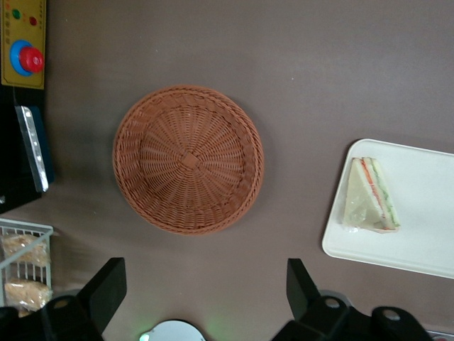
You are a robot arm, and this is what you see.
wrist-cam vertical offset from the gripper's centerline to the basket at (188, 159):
up: 0.6 inches
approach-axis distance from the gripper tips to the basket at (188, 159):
16.3 inches
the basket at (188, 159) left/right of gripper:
left
